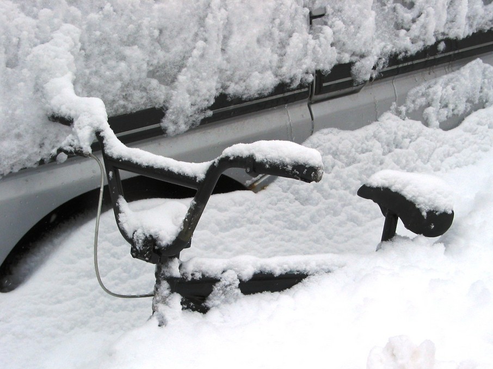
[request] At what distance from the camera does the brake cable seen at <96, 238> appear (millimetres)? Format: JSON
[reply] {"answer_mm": 1634}
